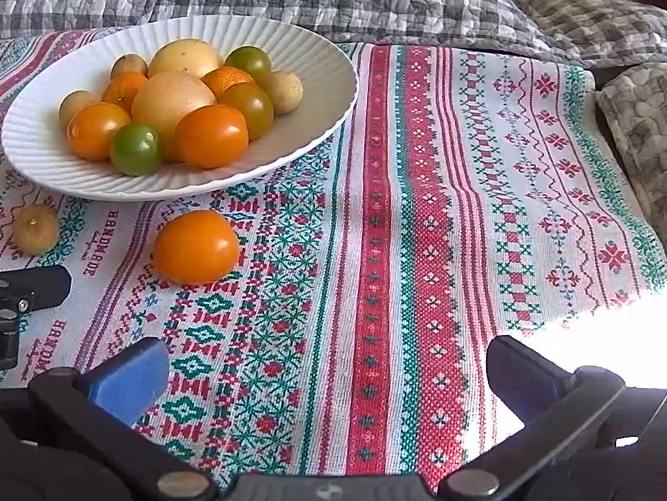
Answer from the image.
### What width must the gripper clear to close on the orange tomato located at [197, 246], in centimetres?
roughly 3.8 centimetres

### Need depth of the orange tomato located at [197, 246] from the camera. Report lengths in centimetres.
roughly 20.2 centimetres

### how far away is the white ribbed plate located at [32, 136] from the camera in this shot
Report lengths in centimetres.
roughly 24.0 centimetres

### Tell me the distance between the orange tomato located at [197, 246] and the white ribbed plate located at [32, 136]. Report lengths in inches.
roughly 5.2 inches

